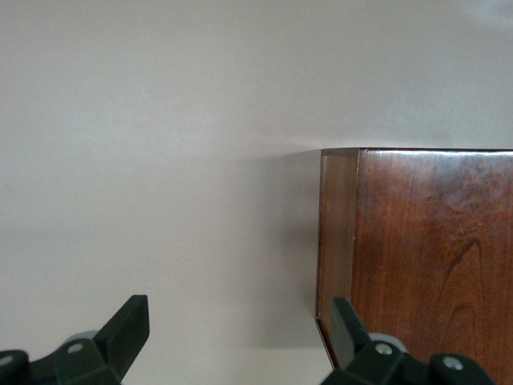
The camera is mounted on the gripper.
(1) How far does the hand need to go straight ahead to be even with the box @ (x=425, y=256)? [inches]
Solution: About 9 inches
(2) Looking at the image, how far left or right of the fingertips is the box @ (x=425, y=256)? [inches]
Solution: 9 inches to the right
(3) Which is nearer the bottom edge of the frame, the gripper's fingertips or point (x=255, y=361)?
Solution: Point (x=255, y=361)
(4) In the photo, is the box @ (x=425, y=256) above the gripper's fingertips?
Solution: Yes
